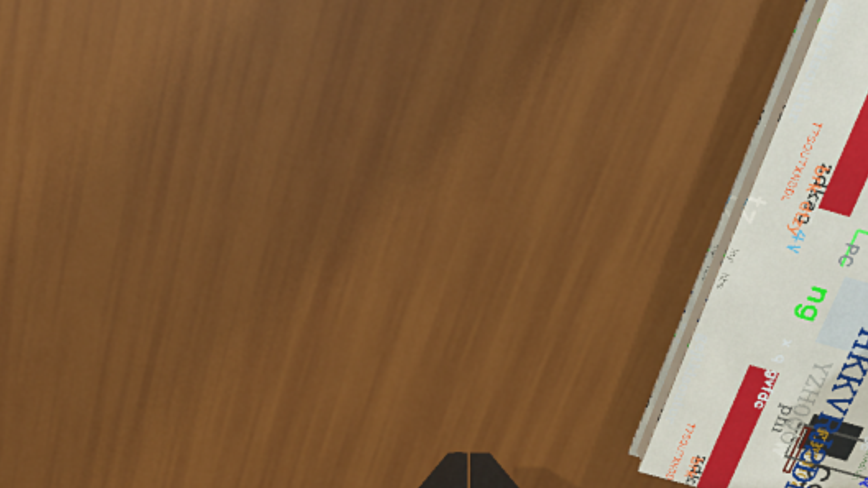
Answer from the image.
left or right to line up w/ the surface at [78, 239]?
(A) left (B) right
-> A
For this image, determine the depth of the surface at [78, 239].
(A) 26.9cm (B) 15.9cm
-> B
